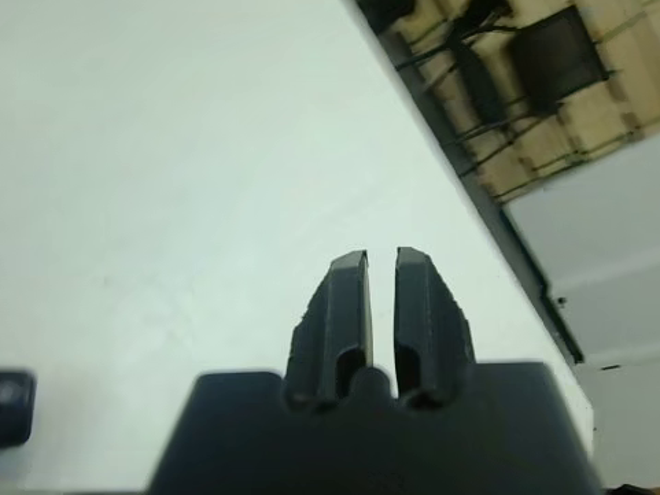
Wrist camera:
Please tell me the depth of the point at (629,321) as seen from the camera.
It's about 87.8in away.

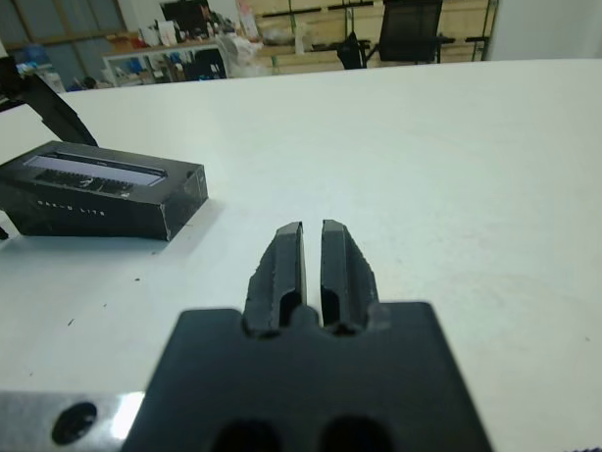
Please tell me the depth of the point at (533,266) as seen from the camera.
It's about 4.9in away.

